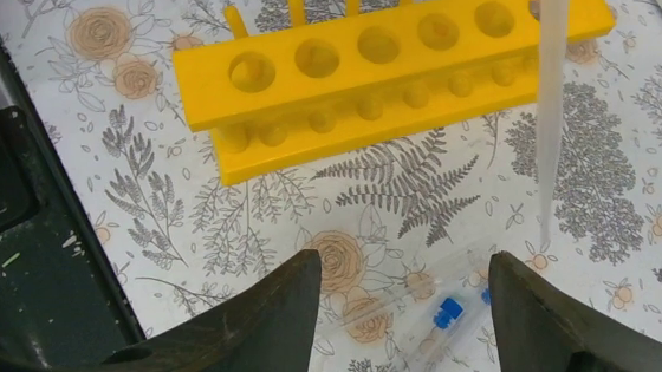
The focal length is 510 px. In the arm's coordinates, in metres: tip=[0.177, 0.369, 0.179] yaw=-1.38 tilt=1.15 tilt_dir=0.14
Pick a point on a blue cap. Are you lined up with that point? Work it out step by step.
Blue cap: at (448, 313)
Where the gripper would land if it went straight down: (374, 304)
Offset right in the image ~ 0.044 m
Offset up in the image ~ -0.005 m
Image right, in the arm's axes = (cos(yaw), sin(yaw)) = (cos(-1.38), sin(-1.38)) = (0.190, -0.982)
Image up, in the arm's axes = (-sin(yaw), cos(yaw)) = (0.982, 0.190)
Move = offset right * image right + offset up * image up = 0.044 * (0.190, -0.982) + (-0.005) * (0.982, 0.190) = (0.003, -0.044) m
New position = tip + move = (0.177, 0.369) + (0.003, -0.044) = (0.180, 0.325) m
Distance to move = sqrt(0.003**2 + (-0.044)**2) = 0.044 m
Lined up (within 0.02 m)? 0.044 >= 0.02, so no
